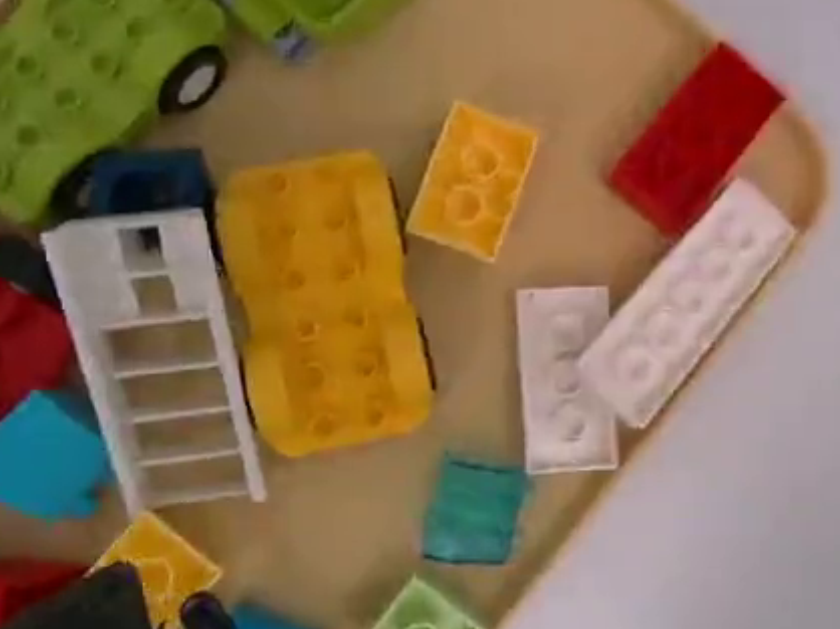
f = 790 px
Starting at the yellow car in the picture, which horizontal direction leads away from the blocks, right or left?
A) left
B) right
A

To shrink the gap between the blocks and the yellow car, which way in the picture should the blocks be slid, left or right?
A) right
B) left
B

